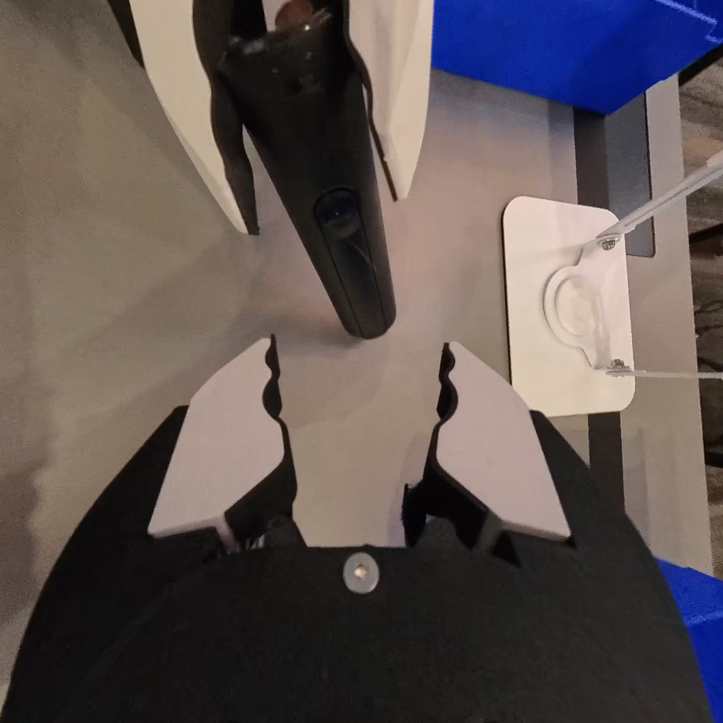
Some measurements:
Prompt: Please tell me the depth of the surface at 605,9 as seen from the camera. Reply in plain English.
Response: The z-distance from the camera to the surface at 605,9 is 24.1 centimetres.

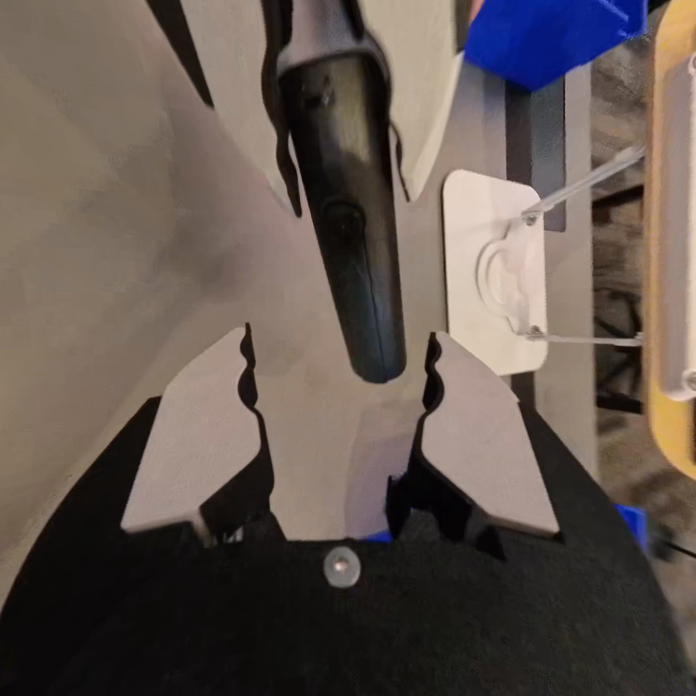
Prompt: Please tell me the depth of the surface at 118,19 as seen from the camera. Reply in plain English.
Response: The z-distance from the camera to the surface at 118,19 is 20.1 centimetres.

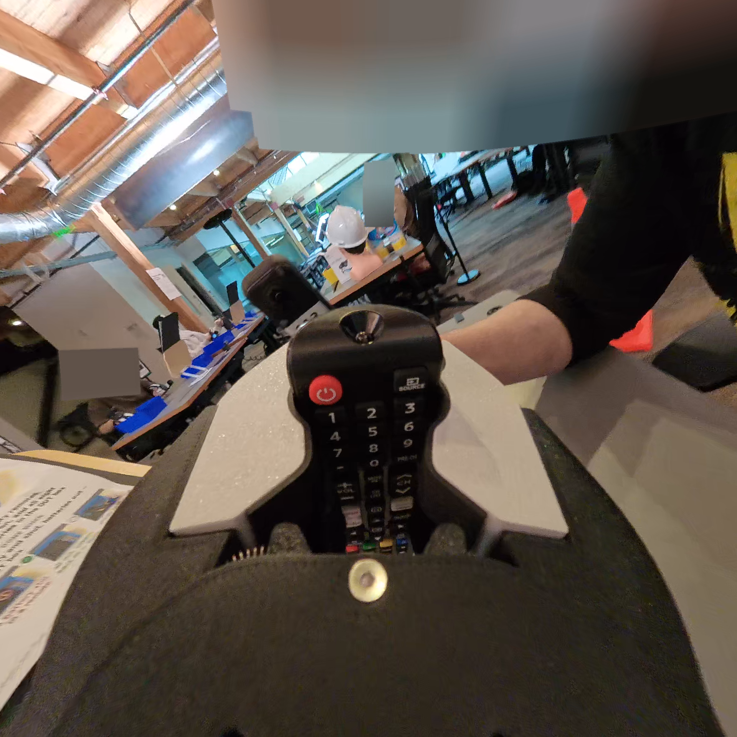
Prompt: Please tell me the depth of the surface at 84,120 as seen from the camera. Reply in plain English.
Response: The z-distance from the camera to the surface at 84,120 is 323.5 centimetres.

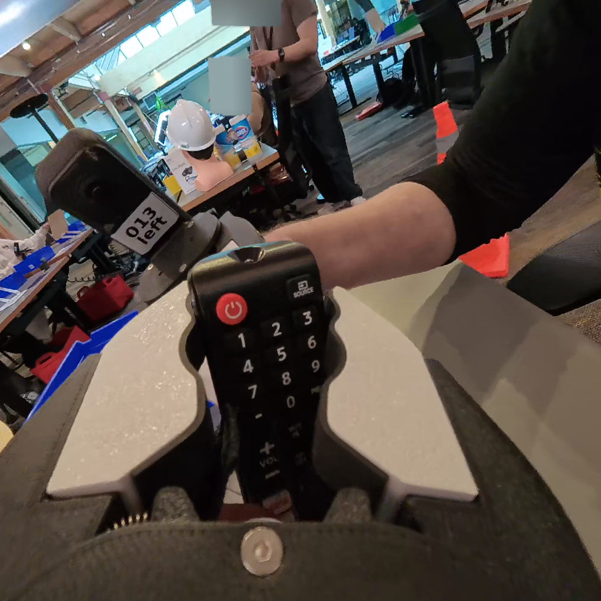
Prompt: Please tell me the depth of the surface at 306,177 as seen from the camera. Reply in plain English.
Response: The z-distance from the camera to the surface at 306,177 is 245.5 centimetres.

